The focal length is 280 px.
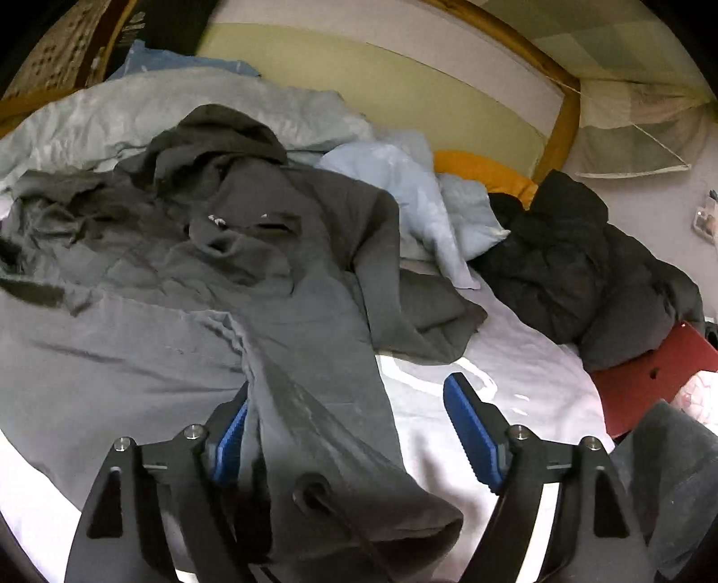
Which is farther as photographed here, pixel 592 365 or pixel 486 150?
pixel 486 150

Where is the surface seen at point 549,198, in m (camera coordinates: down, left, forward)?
(-0.215, -0.395, 0.443)

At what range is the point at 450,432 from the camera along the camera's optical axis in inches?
7.17

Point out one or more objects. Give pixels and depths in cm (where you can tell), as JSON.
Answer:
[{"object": "drawstring eyelet", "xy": [310, 489]}, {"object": "pale blue-grey duvet", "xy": [134, 112]}, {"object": "orange cloth", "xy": [484, 171], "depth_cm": 73.9}, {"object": "light blue pillow", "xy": [404, 179], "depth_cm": 46.3}, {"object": "black jacket", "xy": [575, 269], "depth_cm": 35.2}]

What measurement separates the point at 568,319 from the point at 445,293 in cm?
28.5

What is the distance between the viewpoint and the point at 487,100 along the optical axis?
756mm

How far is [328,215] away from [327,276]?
13.0cm

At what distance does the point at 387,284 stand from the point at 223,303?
13.8 centimetres

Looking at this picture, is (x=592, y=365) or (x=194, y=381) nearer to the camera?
(x=194, y=381)

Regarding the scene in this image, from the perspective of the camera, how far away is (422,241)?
1.546ft

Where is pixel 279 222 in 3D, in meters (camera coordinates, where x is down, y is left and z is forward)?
(-0.090, 0.089, 0.293)

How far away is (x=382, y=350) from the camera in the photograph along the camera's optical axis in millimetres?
240

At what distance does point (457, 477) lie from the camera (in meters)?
0.148

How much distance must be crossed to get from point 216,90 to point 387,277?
0.651 metres

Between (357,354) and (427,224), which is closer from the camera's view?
(357,354)

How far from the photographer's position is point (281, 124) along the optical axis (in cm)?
51.4

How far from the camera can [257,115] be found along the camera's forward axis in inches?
19.11

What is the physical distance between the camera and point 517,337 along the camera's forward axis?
0.364m
